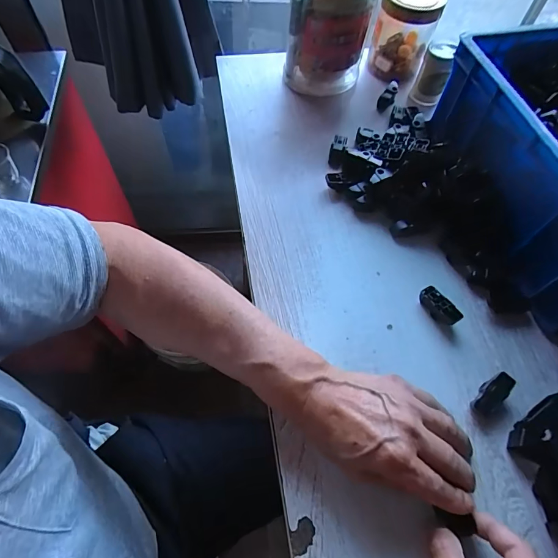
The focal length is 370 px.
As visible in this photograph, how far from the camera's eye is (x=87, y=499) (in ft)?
1.021

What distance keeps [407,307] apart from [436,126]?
256mm

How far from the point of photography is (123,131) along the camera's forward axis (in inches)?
35.51

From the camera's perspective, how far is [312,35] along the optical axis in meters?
0.495

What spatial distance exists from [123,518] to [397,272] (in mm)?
381

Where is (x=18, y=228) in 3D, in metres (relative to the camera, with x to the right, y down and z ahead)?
(-0.180, -0.034, 0.250)

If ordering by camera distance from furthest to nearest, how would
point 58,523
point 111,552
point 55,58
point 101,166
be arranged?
point 101,166, point 55,58, point 111,552, point 58,523

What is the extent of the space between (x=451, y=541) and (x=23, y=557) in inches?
11.56

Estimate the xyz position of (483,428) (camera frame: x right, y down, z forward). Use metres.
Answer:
(0.191, 0.141, 0.348)

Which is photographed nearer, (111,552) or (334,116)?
(111,552)

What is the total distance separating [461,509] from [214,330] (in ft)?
0.793

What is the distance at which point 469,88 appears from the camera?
0.443 metres

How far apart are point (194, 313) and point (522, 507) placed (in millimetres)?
328

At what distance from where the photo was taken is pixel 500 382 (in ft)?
1.150

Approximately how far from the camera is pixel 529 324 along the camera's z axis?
40.0 cm

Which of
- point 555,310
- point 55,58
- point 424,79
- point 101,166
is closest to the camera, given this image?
point 555,310

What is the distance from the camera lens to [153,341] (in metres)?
0.324

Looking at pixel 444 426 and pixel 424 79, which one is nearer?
pixel 444 426

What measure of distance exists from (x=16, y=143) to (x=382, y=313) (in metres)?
0.619

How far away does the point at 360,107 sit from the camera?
0.580 metres

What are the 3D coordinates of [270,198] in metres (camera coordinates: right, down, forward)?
(-0.012, -0.102, 0.474)

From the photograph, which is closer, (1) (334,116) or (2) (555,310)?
(2) (555,310)

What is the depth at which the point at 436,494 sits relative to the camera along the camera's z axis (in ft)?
0.927
